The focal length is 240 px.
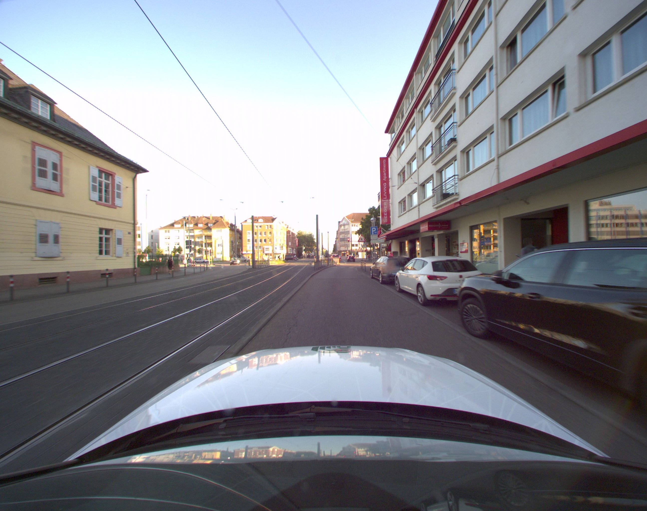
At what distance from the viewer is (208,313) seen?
633cm

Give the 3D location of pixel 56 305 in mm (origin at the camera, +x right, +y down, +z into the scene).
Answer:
(-9626, 1792, 8582)

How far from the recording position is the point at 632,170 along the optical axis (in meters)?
5.49

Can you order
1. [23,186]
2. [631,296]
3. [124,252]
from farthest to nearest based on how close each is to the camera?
[124,252] > [23,186] > [631,296]

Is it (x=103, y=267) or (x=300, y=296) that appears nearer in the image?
(x=300, y=296)

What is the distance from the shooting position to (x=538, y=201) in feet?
26.2

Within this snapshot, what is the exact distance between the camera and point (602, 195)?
6.09 meters

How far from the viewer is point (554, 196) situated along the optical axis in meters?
7.43

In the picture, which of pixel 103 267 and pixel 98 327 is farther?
pixel 103 267

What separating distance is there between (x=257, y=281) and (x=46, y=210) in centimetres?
1252

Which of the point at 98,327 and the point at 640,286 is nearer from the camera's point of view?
the point at 640,286

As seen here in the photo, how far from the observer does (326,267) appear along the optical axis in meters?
29.1

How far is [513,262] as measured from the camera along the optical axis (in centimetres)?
365

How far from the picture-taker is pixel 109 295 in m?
10.7

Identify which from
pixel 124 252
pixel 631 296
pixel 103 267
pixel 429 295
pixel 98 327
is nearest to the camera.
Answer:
pixel 631 296

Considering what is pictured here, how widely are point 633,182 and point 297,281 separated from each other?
12.3 meters

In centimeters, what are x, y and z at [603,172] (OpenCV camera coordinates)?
(685, -200, 602)

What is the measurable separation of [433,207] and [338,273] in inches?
350

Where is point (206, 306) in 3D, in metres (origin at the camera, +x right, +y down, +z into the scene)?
(-3.59, 1.53, 7.17)

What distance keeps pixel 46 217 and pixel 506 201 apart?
23228 millimetres

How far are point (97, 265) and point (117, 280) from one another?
1535mm

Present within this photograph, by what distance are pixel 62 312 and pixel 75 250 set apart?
40.0 ft

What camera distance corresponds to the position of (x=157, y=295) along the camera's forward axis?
960 centimetres
